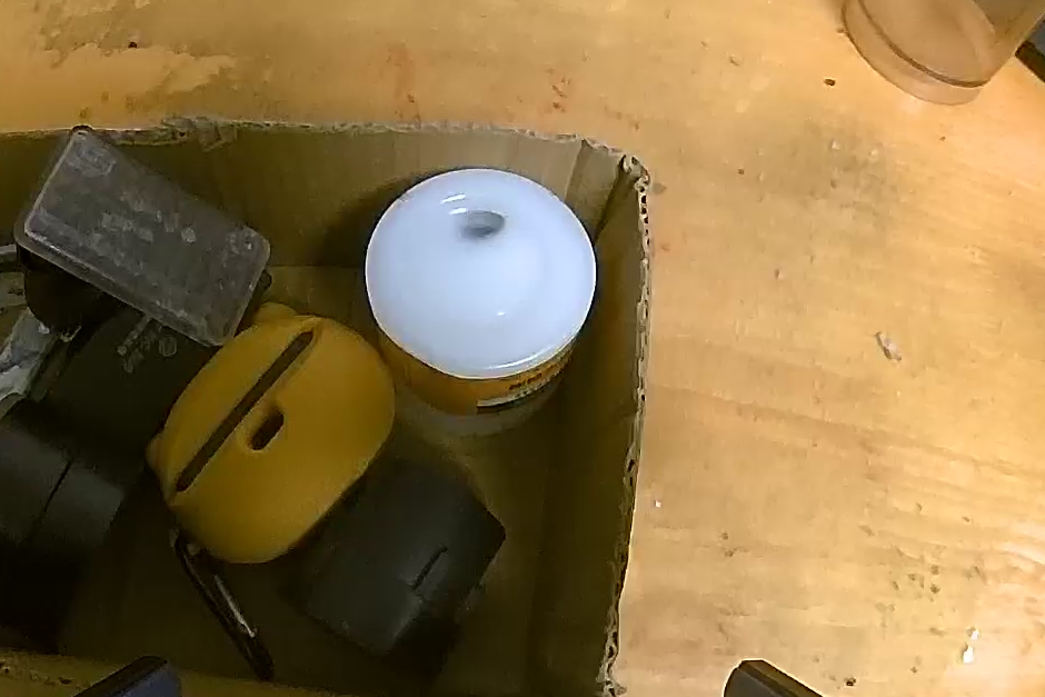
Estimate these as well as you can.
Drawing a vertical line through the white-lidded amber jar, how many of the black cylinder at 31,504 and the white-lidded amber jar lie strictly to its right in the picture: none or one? None
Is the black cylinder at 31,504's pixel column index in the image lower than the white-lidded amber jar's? Yes
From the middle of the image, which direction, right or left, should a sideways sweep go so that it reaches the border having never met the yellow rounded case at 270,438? Right
